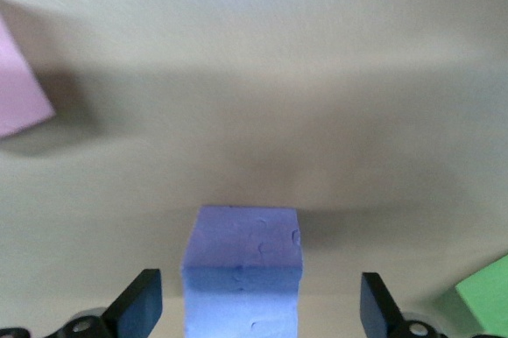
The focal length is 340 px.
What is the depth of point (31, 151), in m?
0.20
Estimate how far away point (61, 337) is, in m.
0.10
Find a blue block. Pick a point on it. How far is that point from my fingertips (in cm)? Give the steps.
Where the fingertips would meet: pixel (261, 289), depth ~ 16.4 cm
Blue block: pixel (242, 260), depth ~ 15.8 cm
Forward = object depth - fingertip depth = 15.8 - 16.4 = -0.6 cm
Right of the fingertips ~ -0.9 cm
Down from the fingertips ~ -1.6 cm
Total distance = sqrt(forward**2 + right**2 + down**2) = sqrt((-0.6)**2 + (-0.9)**2 + (-1.6)**2) = 1.9 cm
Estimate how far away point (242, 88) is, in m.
0.18
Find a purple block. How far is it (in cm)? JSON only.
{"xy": [26, 107], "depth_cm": 18.2}
